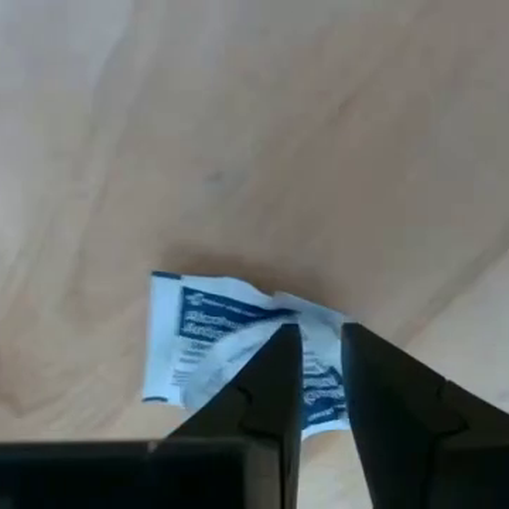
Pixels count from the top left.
Need depth of the white packet from the camera.
(A) 117 millimetres
(B) 182 millimetres
(C) 75 millimetres
A
Check: the white packet lies to the left of the end effector?
(A) Yes
(B) No
A
What is the up/down distance the TCP must travel in the tool frame to align with the white packet? (in millimeters)
1 millimetre up.
